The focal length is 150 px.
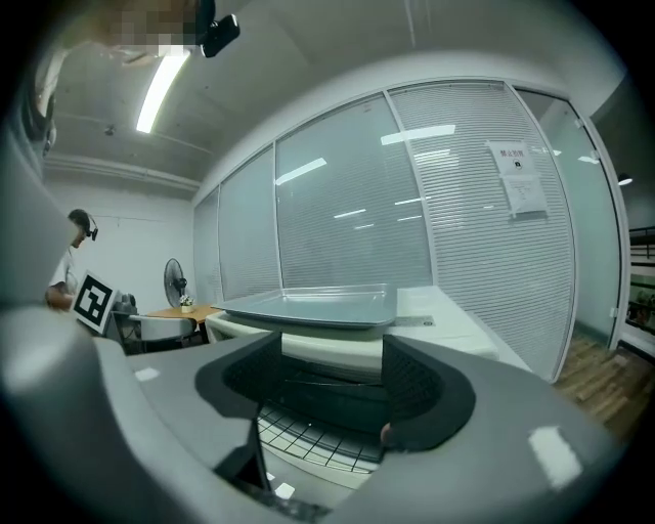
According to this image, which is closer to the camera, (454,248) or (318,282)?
(454,248)

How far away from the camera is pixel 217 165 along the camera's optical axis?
1.82 metres

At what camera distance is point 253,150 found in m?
1.42

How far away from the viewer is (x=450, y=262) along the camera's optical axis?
69.3 cm

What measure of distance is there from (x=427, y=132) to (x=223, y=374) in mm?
1242

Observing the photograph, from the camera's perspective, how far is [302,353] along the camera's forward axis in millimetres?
138

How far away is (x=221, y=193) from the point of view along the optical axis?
1.73 m

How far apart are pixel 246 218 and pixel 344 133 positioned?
3.943 feet

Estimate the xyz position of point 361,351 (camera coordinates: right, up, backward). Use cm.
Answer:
(2.6, -7.5, -11.3)

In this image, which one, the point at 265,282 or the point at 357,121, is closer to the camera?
the point at 357,121

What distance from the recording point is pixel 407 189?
788mm

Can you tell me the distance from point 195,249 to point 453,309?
124.80 inches

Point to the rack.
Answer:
[306, 442]

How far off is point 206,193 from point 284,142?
1692 millimetres

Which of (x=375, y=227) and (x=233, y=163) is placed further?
(x=233, y=163)

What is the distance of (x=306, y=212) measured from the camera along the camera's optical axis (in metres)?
1.10

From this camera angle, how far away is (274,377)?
0.07 m

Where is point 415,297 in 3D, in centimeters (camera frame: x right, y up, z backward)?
(14.3, -6.3, -23.6)
